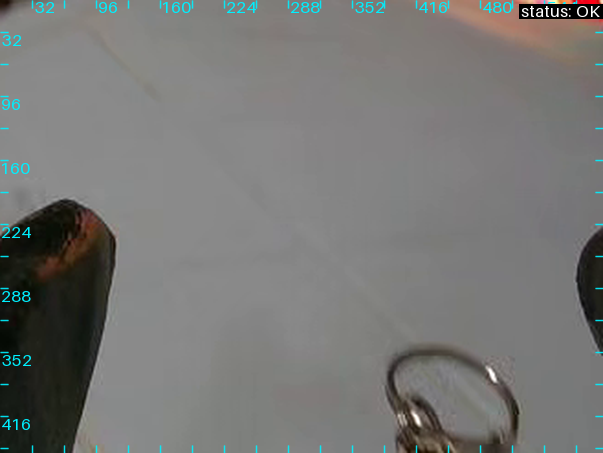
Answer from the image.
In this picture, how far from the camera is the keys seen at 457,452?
20.0 cm from the camera.
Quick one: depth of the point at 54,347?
Roughly 7.9 cm from the viewpoint.
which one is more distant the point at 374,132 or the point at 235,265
The point at 374,132 is farther.
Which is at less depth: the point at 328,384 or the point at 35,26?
Closer: the point at 328,384
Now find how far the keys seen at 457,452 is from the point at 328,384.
Straight line: 3.8 cm.
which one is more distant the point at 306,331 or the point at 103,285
That's the point at 306,331.
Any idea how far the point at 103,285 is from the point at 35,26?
Somewhere around 30.9 cm.
